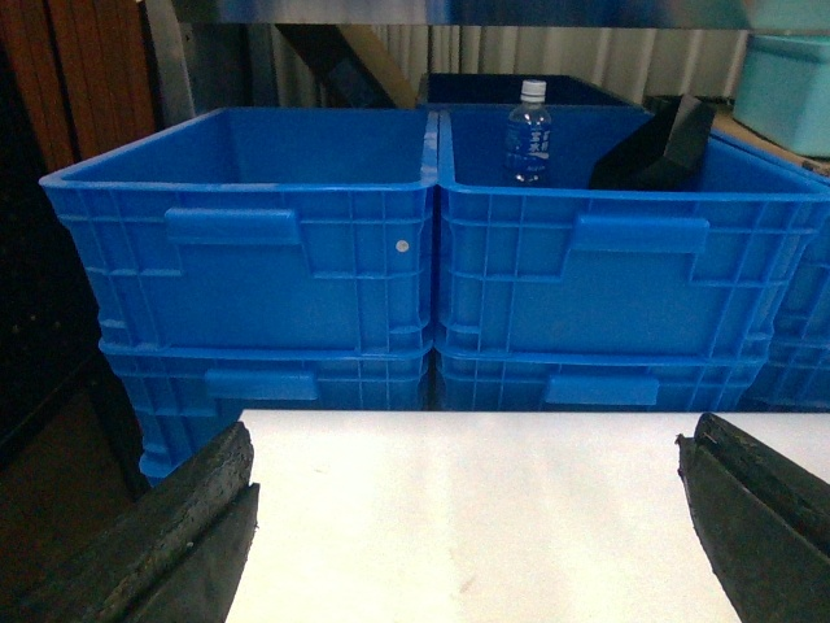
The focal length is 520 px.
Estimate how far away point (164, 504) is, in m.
0.077
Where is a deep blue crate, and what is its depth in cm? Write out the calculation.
Location: (247, 227)
Endpoints: (67, 227), (431, 232)
Size in pixels = √((431 - 67)² + (232 - 227)²) = 364 px
True size ≈ 29.6 cm
Depth = focal length × true size / size in pixels = 520 × 29.6 / 364 = 42.3 cm
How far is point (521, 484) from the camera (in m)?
0.417
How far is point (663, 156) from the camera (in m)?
0.584
